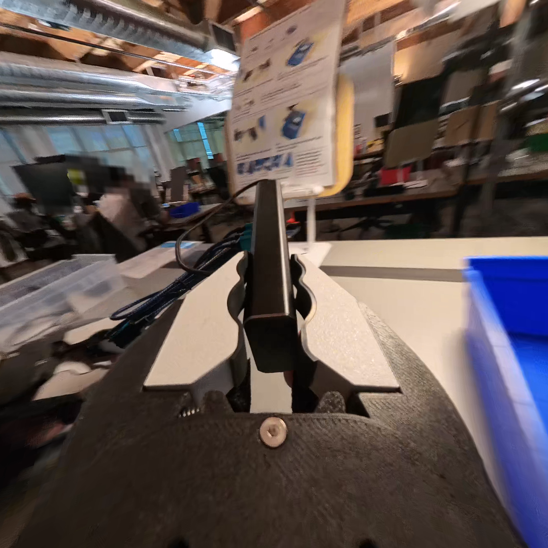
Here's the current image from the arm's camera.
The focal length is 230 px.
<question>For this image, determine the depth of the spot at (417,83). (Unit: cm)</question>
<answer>Around 131.5 centimetres.</answer>
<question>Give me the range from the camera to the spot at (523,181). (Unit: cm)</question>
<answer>Around 124.9 centimetres.</answer>
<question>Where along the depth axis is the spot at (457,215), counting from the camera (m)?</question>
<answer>Around 1.372 metres.</answer>
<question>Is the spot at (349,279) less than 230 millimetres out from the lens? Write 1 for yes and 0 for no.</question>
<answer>0</answer>
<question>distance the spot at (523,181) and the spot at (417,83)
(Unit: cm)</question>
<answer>Around 79.9 centimetres.</answer>
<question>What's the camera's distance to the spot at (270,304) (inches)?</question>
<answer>Around 4.3 inches.</answer>
